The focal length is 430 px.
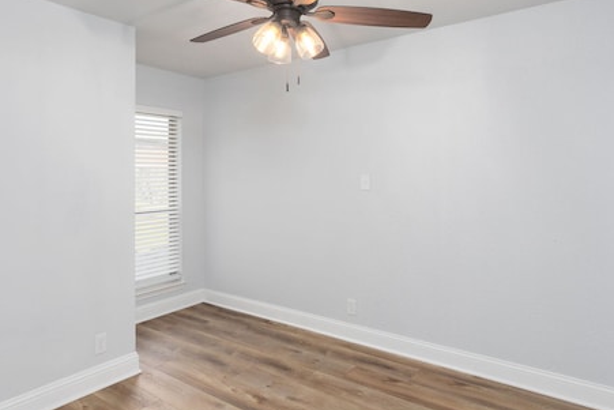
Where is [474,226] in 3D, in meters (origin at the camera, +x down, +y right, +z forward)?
(0.14, 1.15, 3.05)

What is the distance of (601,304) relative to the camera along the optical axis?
8.78 ft

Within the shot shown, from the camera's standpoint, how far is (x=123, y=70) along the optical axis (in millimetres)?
2850

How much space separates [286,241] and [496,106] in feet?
6.82

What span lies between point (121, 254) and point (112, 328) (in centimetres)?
51

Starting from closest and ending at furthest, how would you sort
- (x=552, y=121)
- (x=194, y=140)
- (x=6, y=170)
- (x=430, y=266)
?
(x=6, y=170), (x=552, y=121), (x=430, y=266), (x=194, y=140)

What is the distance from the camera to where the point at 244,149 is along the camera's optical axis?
165 inches

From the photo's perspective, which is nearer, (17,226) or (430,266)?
(17,226)

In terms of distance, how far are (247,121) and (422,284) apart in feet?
7.26

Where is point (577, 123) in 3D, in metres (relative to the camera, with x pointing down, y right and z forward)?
(-0.50, 1.63, 2.65)

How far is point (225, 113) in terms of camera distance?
4.32 metres

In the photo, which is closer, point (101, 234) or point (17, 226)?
point (17, 226)

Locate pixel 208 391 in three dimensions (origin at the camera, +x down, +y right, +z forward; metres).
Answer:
(1.19, -0.64, 2.79)

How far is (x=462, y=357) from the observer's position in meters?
3.14

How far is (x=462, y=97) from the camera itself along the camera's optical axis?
3017 millimetres

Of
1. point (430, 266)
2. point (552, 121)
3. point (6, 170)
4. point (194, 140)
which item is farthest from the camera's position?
point (194, 140)

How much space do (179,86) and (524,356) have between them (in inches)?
146

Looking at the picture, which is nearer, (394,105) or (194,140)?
(394,105)

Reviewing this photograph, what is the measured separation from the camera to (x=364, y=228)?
3.52 metres

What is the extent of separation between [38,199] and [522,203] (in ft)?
9.94

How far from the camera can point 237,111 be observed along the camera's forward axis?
4229 mm

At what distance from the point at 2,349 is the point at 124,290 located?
0.78m

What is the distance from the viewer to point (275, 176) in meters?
4.01
